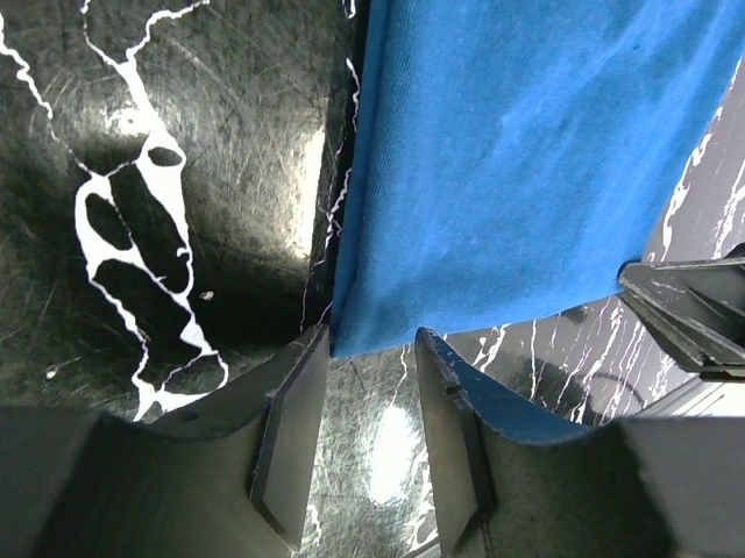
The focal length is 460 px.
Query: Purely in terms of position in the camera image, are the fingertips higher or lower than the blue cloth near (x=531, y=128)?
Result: Lower.
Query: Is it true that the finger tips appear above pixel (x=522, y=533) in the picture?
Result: Yes.
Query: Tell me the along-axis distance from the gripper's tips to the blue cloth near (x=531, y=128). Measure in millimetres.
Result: Approximately 71 mm.
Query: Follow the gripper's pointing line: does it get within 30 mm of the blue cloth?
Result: No.
